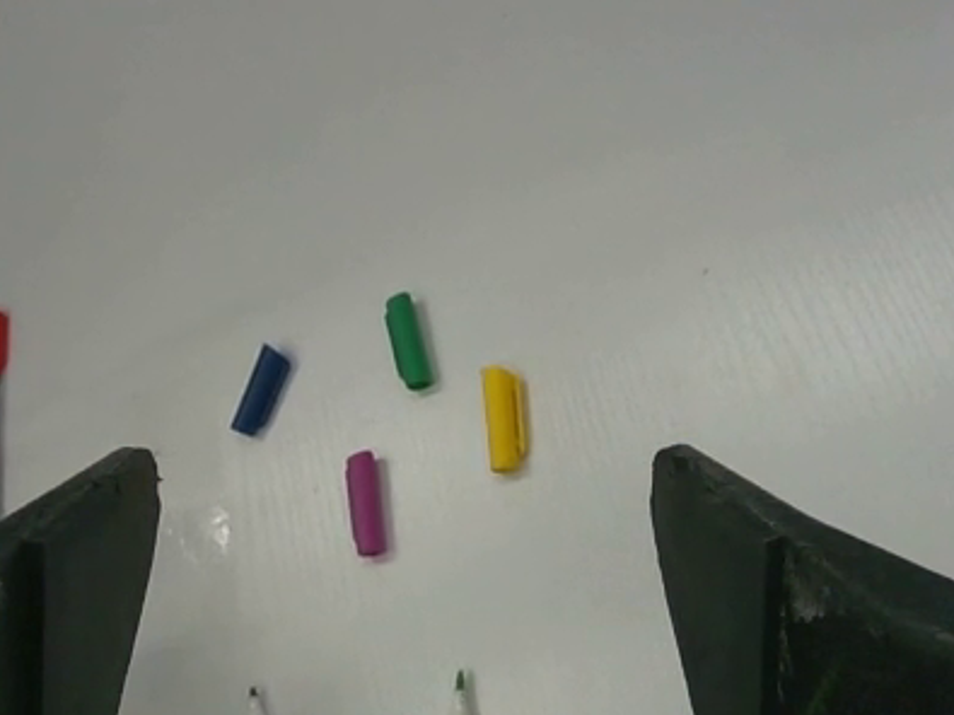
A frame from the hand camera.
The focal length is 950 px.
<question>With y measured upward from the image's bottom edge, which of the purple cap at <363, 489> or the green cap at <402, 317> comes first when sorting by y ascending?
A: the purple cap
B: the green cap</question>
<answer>A: the purple cap</answer>
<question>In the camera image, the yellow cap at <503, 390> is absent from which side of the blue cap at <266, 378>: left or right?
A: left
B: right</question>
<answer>A: left</answer>
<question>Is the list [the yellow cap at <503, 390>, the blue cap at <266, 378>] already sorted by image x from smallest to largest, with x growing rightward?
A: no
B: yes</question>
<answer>A: no</answer>
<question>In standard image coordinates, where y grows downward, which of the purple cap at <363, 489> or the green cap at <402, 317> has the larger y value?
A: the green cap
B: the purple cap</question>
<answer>B: the purple cap</answer>
